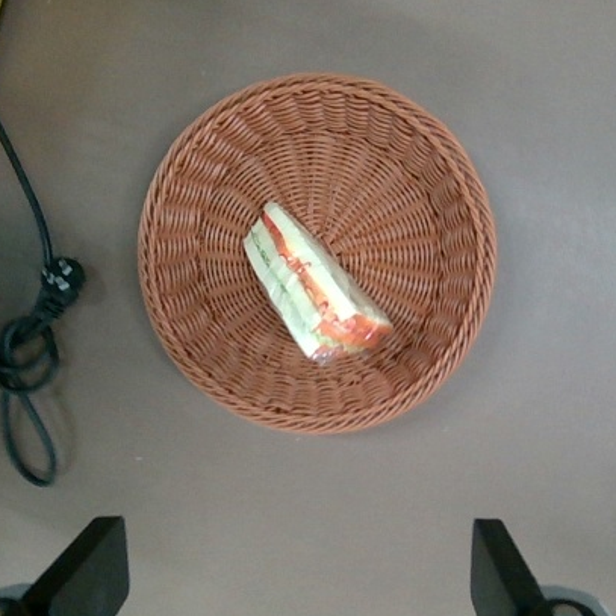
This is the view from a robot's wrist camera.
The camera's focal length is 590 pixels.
the round reddish-brown basket width estimate: 29.4 centimeters
the round reddish-brown basket located at column 200, row 367–the sandwich located at column 315, row 285 distance: 14.2 centimeters
